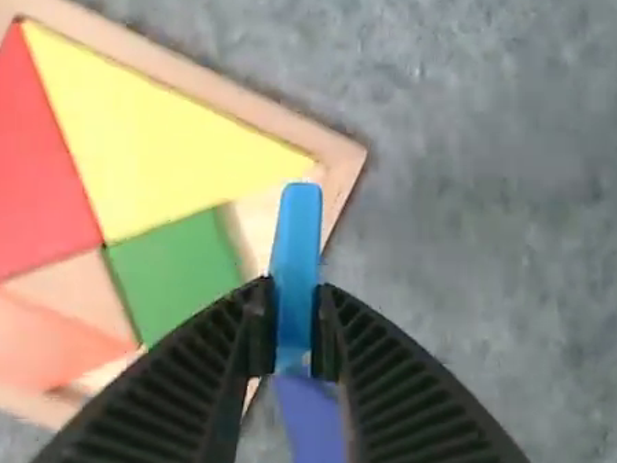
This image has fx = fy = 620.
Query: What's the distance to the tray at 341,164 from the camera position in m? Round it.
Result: 0.20 m.
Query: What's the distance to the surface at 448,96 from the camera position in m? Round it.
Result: 0.21 m.
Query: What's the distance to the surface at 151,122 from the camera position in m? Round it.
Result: 0.19 m.
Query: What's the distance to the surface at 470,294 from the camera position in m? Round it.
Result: 0.22 m.
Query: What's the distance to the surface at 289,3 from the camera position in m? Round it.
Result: 0.20 m.
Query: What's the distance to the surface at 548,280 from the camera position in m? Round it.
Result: 0.22 m.
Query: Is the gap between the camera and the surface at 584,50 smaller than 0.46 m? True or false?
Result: True.
